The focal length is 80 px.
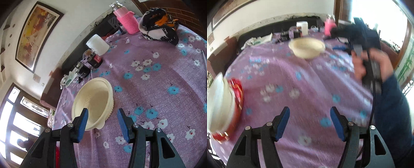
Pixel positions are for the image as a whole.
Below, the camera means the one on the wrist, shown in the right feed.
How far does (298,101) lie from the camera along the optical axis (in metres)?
0.179

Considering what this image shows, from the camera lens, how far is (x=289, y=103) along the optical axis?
17.5cm

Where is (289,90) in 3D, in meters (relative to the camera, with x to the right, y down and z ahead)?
(-0.053, 0.008, 0.198)

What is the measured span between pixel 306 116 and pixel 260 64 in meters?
0.283

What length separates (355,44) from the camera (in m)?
0.150

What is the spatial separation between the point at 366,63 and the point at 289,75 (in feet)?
0.675

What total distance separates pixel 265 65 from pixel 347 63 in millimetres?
324

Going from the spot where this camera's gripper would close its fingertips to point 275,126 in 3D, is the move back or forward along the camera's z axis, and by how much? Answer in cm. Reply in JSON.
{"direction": "back", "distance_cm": 6.1}

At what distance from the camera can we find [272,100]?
177 mm

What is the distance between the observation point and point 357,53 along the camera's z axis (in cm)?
14.2

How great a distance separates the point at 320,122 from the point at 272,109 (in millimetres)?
109

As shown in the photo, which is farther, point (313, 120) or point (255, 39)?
point (255, 39)

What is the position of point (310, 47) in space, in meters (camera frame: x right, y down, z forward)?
(0.003, -0.186, 0.336)

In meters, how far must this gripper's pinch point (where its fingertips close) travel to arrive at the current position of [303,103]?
0.047

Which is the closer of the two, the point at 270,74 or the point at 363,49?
the point at 363,49

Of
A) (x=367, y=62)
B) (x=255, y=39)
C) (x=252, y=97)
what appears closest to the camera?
(x=367, y=62)

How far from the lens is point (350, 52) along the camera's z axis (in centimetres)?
22.4

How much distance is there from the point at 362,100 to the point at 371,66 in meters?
0.101

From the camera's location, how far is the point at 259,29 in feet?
3.304

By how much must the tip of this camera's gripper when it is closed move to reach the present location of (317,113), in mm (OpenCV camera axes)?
(16, 21, 30)

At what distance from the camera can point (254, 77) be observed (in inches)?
9.03

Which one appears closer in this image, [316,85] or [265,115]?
[265,115]

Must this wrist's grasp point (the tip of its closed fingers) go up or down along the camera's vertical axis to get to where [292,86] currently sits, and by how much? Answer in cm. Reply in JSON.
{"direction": "up", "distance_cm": 3.7}

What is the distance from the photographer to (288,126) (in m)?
0.140

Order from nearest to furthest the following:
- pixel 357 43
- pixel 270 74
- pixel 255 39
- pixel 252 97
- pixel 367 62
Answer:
pixel 367 62
pixel 357 43
pixel 252 97
pixel 270 74
pixel 255 39

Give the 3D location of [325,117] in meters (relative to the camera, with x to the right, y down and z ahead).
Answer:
(0.033, 0.062, 0.155)

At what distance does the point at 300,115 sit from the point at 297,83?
0.289 ft
